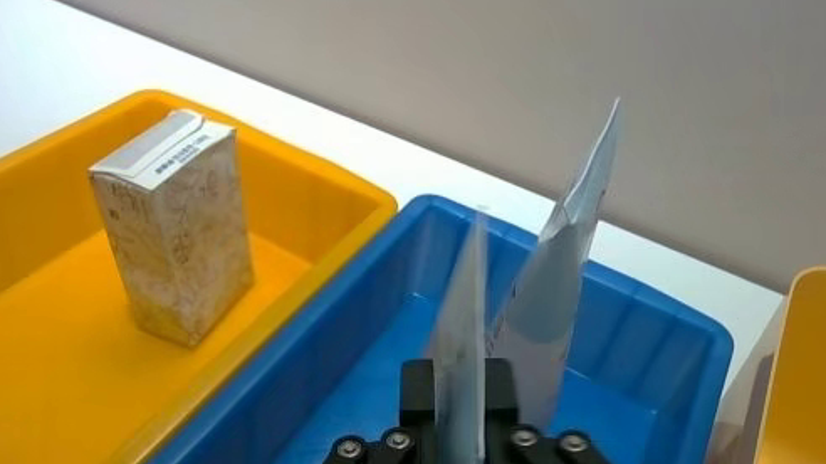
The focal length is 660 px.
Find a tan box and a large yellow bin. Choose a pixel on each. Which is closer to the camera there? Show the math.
Tan box: pixel (167, 190), depth ≈ 27.5 cm
Large yellow bin: pixel (32, 392), depth ≈ 30.8 cm
Comparison: 27.5 < 30.8
Answer: tan box
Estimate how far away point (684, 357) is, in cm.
33.2
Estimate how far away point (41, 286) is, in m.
0.349
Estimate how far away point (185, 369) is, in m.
0.331
